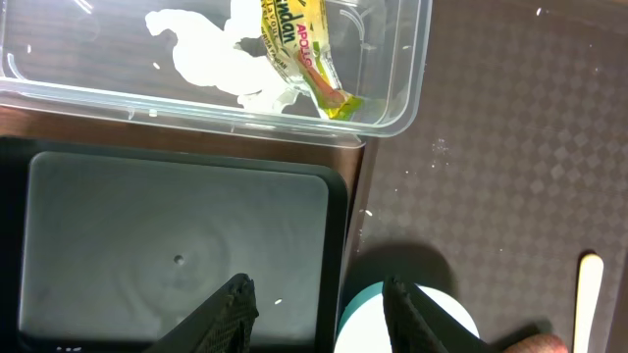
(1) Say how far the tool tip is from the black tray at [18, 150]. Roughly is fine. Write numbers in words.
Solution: Twenty-seven centimetres
